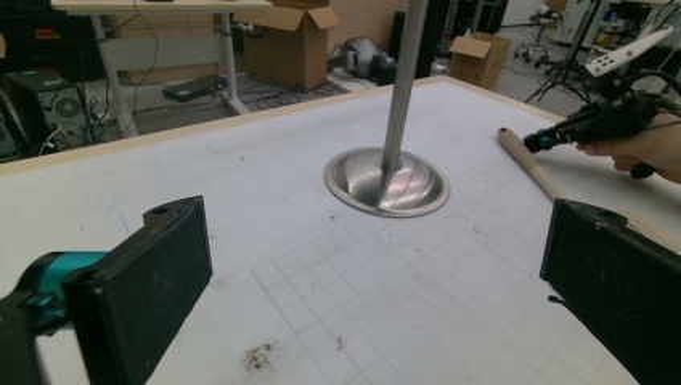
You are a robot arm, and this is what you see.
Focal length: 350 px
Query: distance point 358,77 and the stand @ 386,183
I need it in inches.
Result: approx. 92.8 inches
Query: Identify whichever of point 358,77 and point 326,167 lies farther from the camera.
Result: point 358,77
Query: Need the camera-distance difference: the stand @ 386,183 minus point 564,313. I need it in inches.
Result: approx. 5.0 inches
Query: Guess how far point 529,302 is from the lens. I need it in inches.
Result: approx. 11.2 inches
